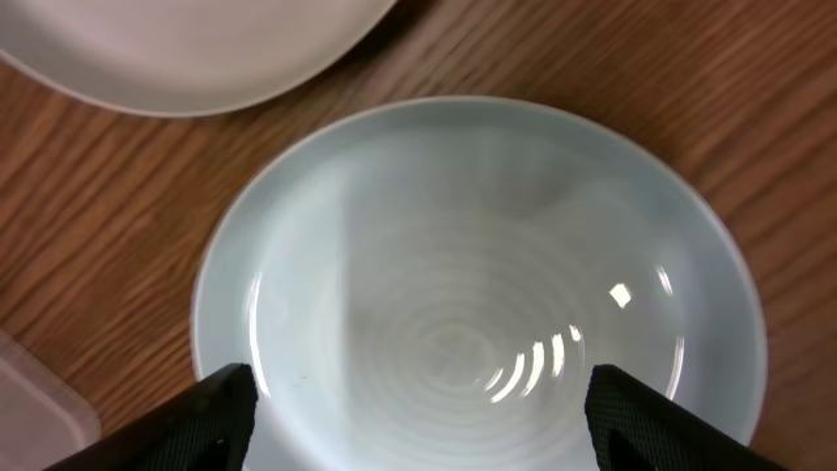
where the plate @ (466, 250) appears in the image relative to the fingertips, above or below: above
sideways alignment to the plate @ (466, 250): 18 millimeters to the right
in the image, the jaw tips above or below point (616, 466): above
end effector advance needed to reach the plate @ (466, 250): 62 millimeters
